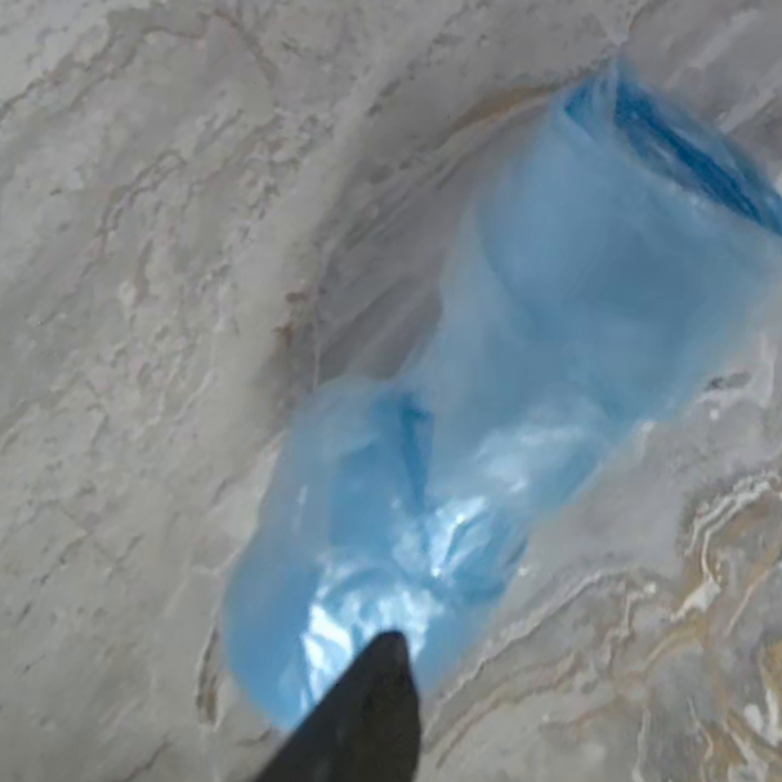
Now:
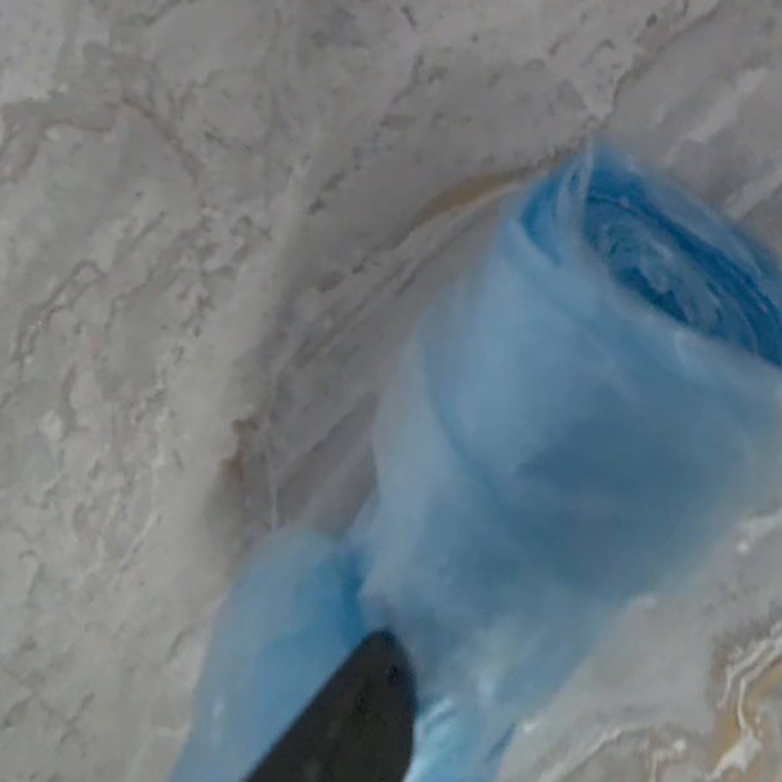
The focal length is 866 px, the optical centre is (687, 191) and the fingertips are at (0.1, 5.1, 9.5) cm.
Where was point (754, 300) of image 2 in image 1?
[738, 200]
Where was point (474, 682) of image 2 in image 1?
[508, 484]
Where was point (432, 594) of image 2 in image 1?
[477, 414]
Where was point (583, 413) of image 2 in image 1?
[618, 256]
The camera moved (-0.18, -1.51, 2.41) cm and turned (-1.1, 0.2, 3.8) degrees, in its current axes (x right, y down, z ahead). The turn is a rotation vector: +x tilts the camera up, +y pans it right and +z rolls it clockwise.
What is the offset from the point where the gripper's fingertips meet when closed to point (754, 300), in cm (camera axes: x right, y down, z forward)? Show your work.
In image 1: (738, 200)
Lens distortion: small
Without the rotation = (738, 200) rotated by (1.1, -0.2, -3.8) degrees = (735, 180)
Disparity in y = 180 - 300 = -120 px
Pixels from centre = 180 - 191 = -11 px
Depth = (focal length * move down - pixels from centre * move ahead) / disparity = (866 * (-1.51) - (-11) * 2.41) / (-120) = (-1307.66 - (-26.51)) / (-120) = -1281.15 / (-120) = 10.7 cm
Right of the camera = (x - centre x) * depth / focal length = (754 - 687) * 10.7 / 866 = 0.8 cm
Down from the camera = (y - centre y) * depth / focal length = (300 - 191) * 10.7 / 866 = 1.3 cm
Offset = (right, down, depth) - fingertips = (0.8, 1.3, 10.7) - (0.1, 5.1, 9.5) = (0.7, -3.8, 1.2) cm
Would closing now pinch that exact spot? no
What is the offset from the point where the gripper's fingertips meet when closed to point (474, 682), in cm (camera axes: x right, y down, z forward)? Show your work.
In image 1: (508, 484)
Lens distortion: small
Without the rotation = (508, 484) rotated by (1.1, -0.2, -3.8) degrees = (525, 477)
Disparity in y = 477 - 682 = -205 px
Pixels from centre = 477 - 191 = 286 px
Depth = (focal length * move down - pixels from centre * move ahead) / disparity = (866 * (-1.51) - 286 * 2.41) / (-205) = (-1307.66 - 689.26) / (-205) = -1996.92 / (-205) = 9.7 cm
Right of the camera ≈ -2.4 cm
Down from the camera ≈ 5.2 cm
Offset = (right, down, depth) - fingertips = (-2.4, 5.2, 9.7) - (0.1, 5.1, 9.5) = (-2.5, 0.1, 0.2) cm
Would closing now pinch that exact spot? maybe
